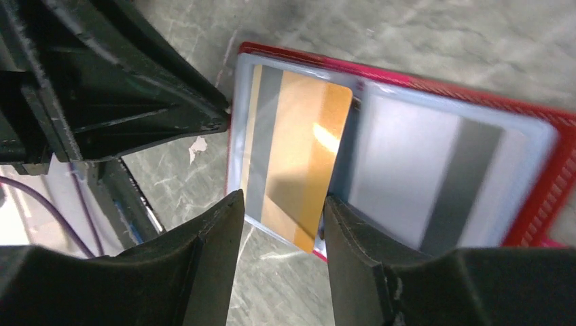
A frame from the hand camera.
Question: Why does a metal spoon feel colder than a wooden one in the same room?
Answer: Metal conducts heat away from your hand faster than wood does.

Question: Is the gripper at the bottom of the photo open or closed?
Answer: The gripper is partly open, with a gap between its two black fingertips.

Question: Tell which is farther away: the pale grey card at (435, 176) or pixel (138, 120). Tell me briefly.
Answer: pixel (138, 120)

Question: For this image, determine the depth of the gold-brown credit card at (299, 157). Answer in centimeters. Tell me briefly.
Answer: It's roughly 14.5 centimeters from the lens.

Question: How far from the camera would you say pixel (39, 208) is (centimeters)? Tell me briefly.
Answer: Its depth is about 63.8 centimeters.

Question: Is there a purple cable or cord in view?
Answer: Yes, a thin purple cord runs along the left side.

Question: Could you estimate how far pixel (560, 138) is from the camera (centimeters)? Tell me briefly.
Answer: It's 9.1 centimeters away.

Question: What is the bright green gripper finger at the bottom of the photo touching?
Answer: The gripper fingers are black, not green.

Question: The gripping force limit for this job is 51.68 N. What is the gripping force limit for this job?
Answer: 51.68 N

